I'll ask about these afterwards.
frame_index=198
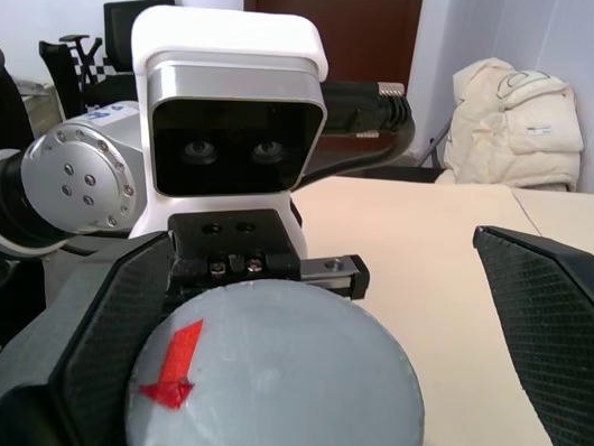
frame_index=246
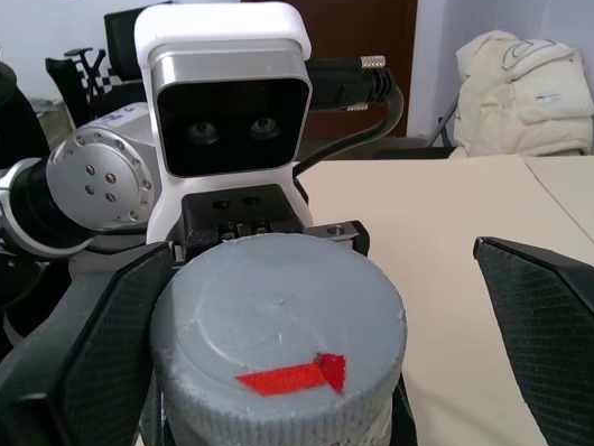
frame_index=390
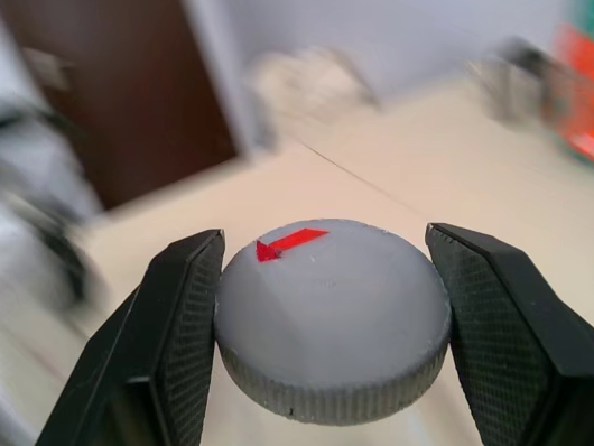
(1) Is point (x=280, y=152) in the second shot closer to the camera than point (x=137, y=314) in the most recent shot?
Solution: No.
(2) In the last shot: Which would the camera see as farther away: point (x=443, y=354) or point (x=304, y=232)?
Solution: point (x=304, y=232)
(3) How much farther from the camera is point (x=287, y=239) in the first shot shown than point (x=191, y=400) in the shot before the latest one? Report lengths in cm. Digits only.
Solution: 6.7
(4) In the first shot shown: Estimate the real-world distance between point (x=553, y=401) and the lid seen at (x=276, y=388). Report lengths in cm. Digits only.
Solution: 4.6
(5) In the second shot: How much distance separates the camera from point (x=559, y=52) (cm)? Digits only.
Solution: 94.3
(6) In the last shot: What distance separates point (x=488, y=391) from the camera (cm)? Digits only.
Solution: 7.1
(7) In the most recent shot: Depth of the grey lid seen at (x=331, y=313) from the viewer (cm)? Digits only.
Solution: 8.2
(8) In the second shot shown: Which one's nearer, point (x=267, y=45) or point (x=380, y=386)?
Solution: point (x=380, y=386)
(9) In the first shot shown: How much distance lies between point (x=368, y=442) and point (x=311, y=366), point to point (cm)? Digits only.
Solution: 1.5
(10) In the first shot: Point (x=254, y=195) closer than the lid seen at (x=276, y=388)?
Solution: No.
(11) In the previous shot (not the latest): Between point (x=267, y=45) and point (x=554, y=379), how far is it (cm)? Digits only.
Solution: 10.0
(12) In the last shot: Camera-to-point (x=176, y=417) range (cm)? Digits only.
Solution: 6.4
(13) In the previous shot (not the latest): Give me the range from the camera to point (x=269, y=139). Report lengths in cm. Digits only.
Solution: 14.0
